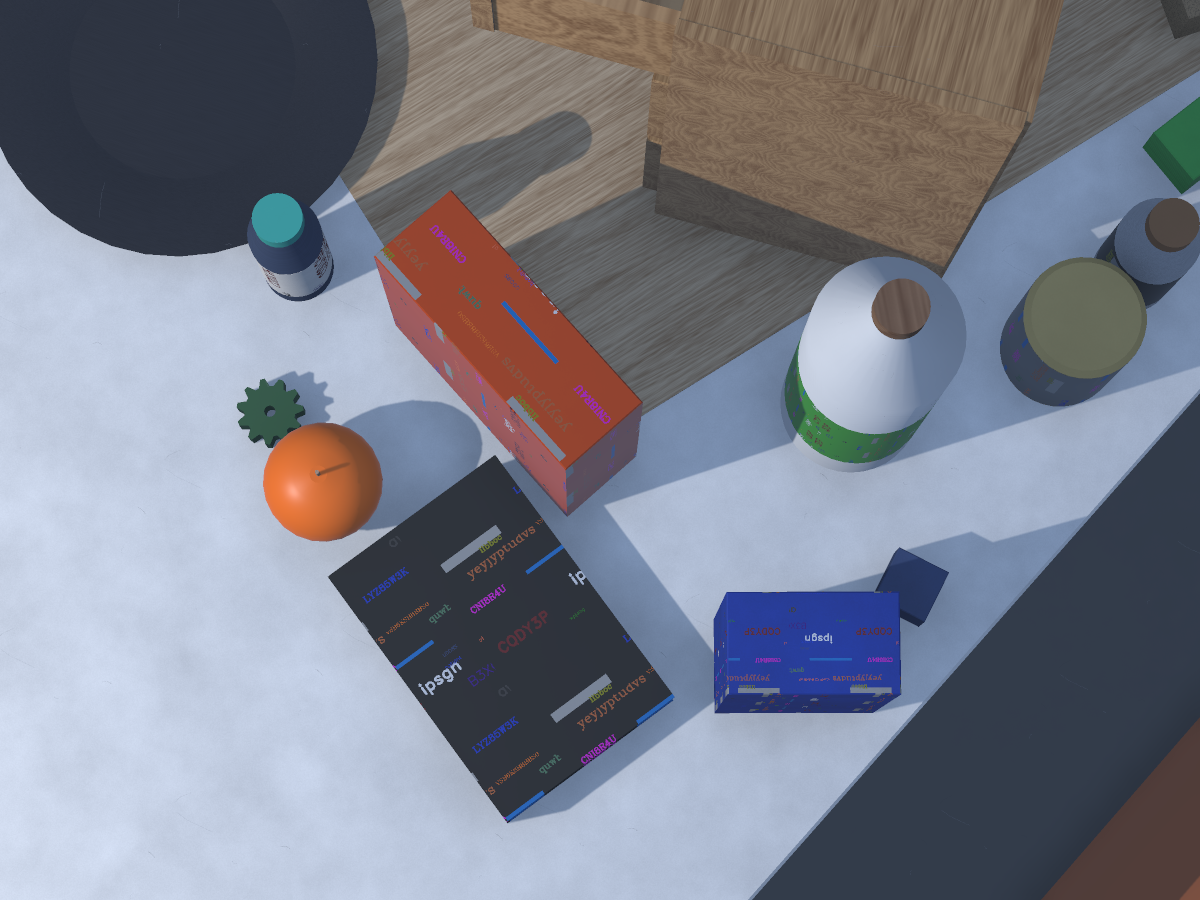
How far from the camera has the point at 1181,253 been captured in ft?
5.853

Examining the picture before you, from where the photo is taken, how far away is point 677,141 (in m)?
1.718

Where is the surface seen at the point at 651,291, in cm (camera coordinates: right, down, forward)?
(3.3, -10.0, 189.9)

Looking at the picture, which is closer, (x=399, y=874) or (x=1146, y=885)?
(x=399, y=874)

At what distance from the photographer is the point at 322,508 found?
1815 millimetres

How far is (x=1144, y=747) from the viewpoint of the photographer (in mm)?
2789

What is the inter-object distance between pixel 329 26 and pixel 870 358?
1.591 feet

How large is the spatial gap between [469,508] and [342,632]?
0.370 ft

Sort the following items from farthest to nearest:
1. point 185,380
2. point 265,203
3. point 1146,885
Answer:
1. point 1146,885
2. point 185,380
3. point 265,203

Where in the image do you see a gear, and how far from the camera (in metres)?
[265,404], 1.872 metres

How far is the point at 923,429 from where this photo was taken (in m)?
1.888

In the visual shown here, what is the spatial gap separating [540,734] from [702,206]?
0.340m

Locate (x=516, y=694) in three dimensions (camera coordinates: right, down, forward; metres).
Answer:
(-0.051, 0.150, 1.831)

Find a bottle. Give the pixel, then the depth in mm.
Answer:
[871,363], 1623 mm

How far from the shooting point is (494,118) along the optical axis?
6.283 ft

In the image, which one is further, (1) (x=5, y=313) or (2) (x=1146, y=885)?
(2) (x=1146, y=885)

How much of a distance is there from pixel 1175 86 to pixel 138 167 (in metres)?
0.665

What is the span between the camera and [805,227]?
183.4 cm

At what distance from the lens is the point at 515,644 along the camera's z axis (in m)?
1.836
